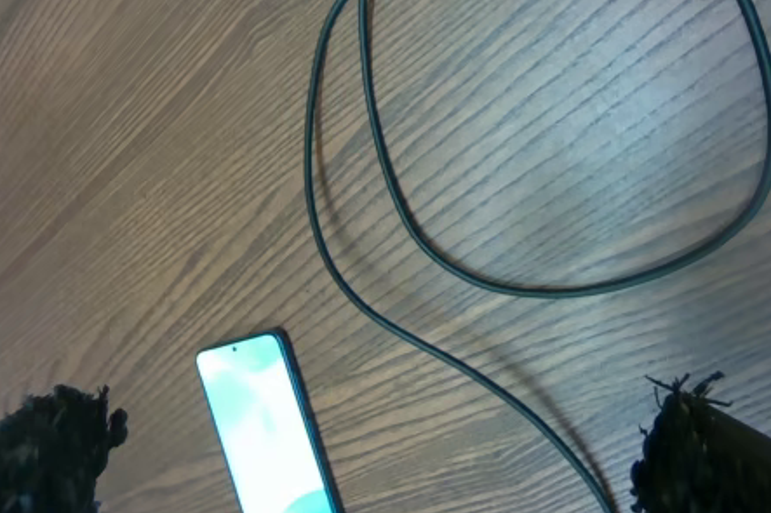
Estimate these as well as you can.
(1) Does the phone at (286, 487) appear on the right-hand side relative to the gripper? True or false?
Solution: False.
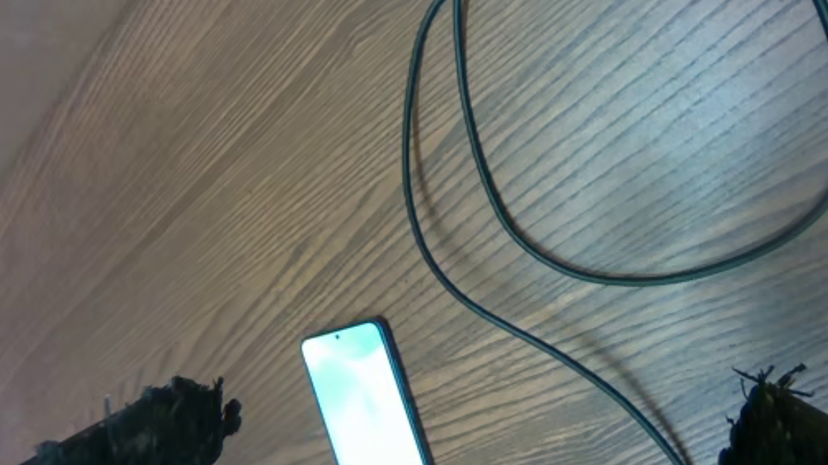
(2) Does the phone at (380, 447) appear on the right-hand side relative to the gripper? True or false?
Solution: False.
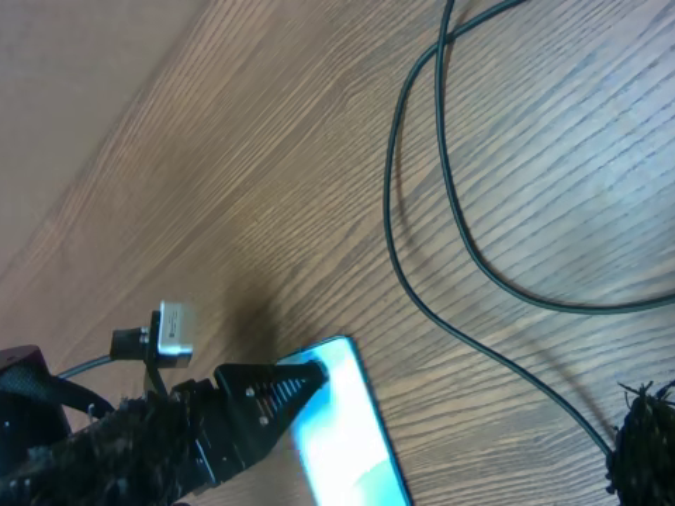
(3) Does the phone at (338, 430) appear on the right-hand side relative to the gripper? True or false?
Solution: False.
